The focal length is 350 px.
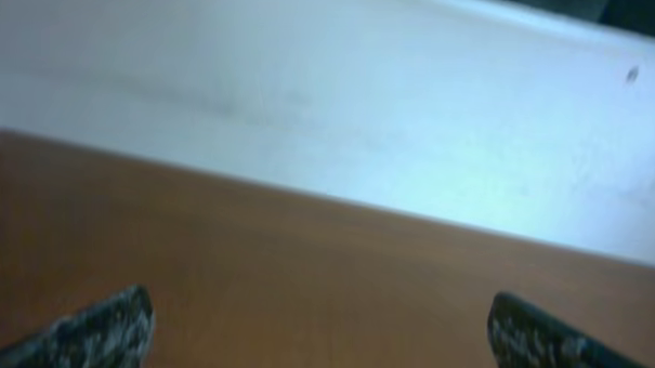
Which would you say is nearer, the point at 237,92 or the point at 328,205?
the point at 237,92

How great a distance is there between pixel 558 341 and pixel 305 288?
0.387 metres

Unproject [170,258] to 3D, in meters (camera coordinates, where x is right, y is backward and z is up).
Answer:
(-0.193, -0.431, -0.091)

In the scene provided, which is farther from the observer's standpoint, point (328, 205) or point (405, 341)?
point (328, 205)

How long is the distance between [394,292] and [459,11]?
0.437 metres

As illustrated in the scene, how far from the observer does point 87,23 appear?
22.14 inches

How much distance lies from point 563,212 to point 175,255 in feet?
2.271

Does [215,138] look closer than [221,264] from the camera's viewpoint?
No

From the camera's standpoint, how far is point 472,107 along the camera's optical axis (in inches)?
23.68

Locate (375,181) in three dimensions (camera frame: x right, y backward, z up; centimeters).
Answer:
(8.9, -66.0, 0.5)

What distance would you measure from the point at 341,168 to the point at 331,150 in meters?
0.038

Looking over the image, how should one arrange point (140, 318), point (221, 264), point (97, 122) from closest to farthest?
point (140, 318) < point (221, 264) < point (97, 122)

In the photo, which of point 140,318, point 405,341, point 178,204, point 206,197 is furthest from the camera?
point 206,197

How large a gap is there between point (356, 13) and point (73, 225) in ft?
1.639

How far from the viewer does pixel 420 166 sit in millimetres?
646

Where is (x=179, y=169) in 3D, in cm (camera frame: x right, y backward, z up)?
(-27.4, -64.7, 2.7)

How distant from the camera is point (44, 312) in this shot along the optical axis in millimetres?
326

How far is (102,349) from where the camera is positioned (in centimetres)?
7.3

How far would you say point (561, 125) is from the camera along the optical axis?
609mm

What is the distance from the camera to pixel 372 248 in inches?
21.87

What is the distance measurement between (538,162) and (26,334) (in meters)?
0.749

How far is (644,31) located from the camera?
1.855 feet

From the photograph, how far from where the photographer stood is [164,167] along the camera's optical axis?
2.109 ft
